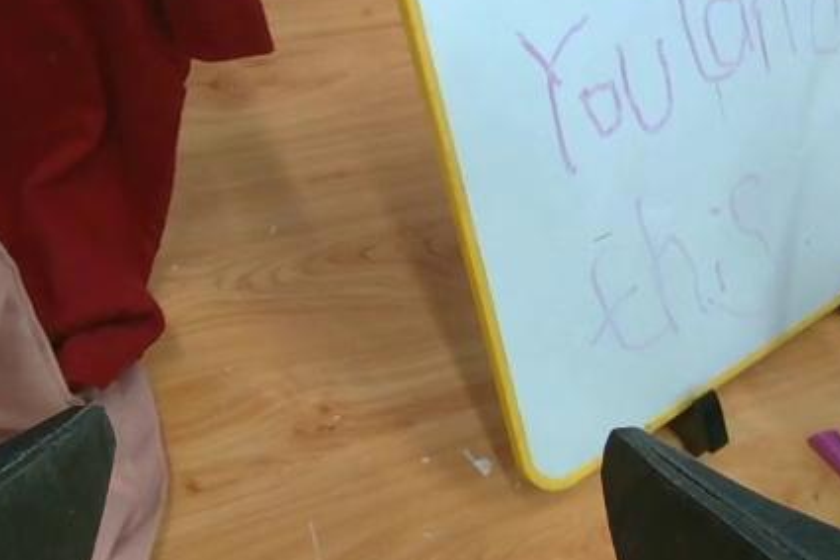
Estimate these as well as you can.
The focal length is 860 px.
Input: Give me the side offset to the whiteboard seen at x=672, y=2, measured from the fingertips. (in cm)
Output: I'd say 13.4 cm right.
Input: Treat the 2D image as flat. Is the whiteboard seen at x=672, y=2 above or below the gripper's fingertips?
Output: The whiteboard seen at x=672, y=2 appears above the gripper's fingertips in the 2D image.
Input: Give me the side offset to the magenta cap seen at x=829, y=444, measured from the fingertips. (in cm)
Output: I'd say 24.7 cm right.
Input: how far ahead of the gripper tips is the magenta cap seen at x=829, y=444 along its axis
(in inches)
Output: 6.5 in or so.
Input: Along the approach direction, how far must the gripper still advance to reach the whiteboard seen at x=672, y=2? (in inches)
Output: Looks like 10.6 in.
